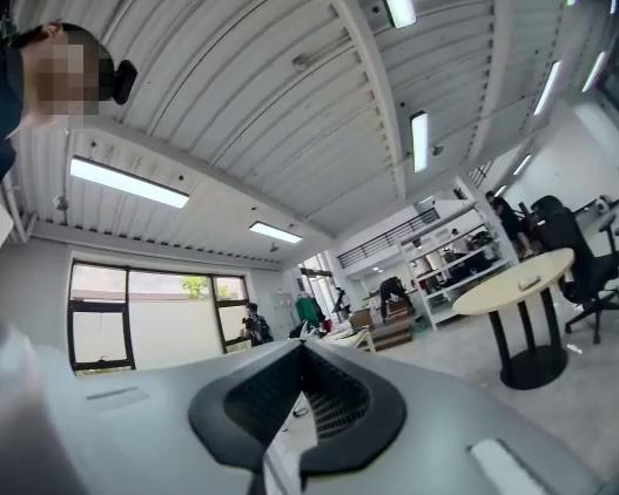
Question: Where along the depth axis is the point at (314, 130), counting from the camera?
Answer: 1.80 metres.

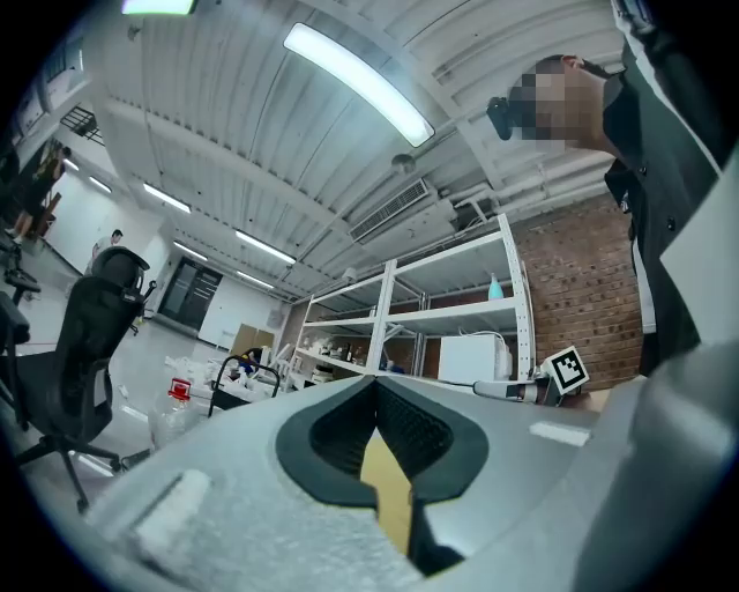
Question: Where along the depth axis is the point at (322, 199), counting from the camera?
Answer: 2.16 metres.

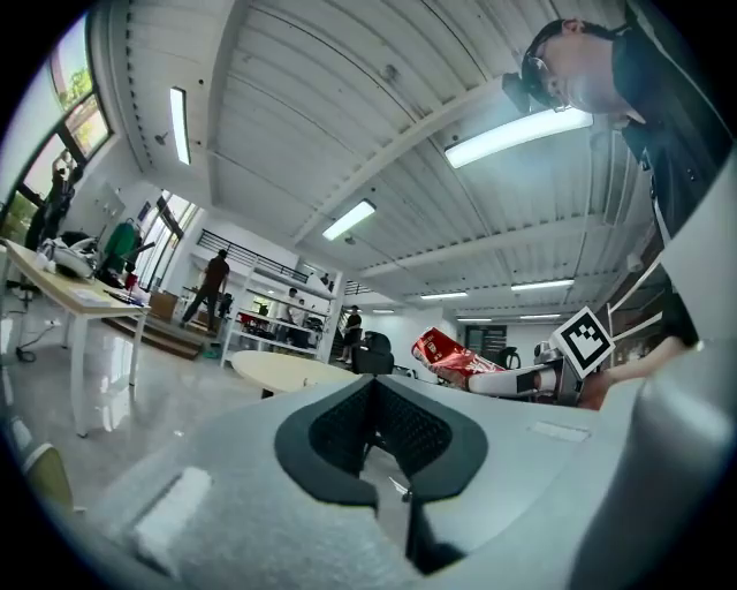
Question: Where along the depth axis is the point at (270, 240), counting from the camera?
Answer: 3.39 metres.

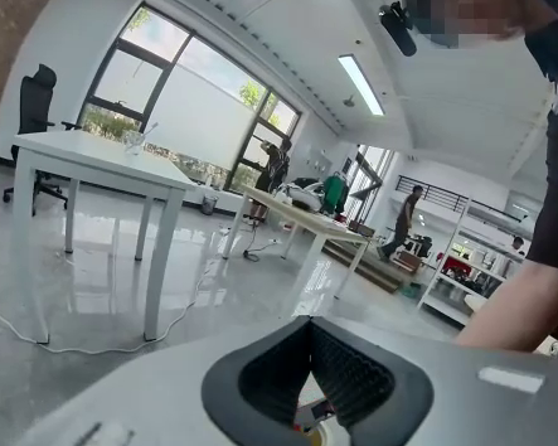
Question: Where along the depth axis is the point at (183, 163), counting from the camera?
Answer: 3.00 metres.

